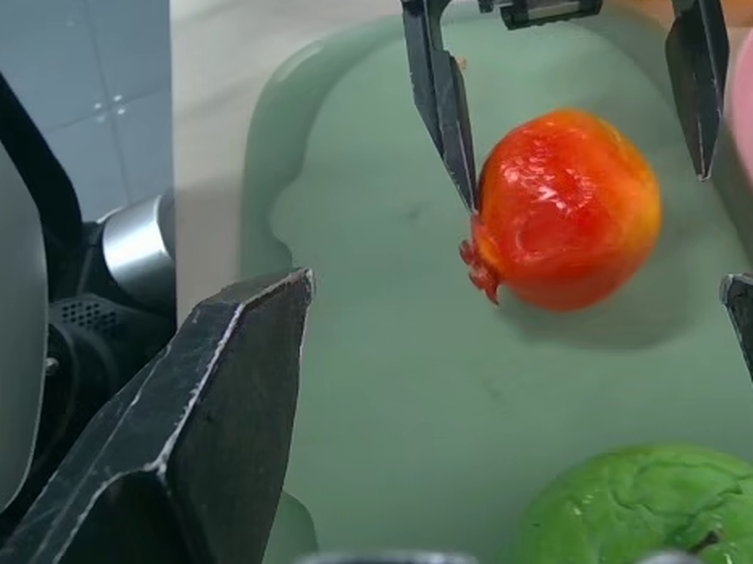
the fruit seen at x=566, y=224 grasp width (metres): 0.059
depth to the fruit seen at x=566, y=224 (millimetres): 195
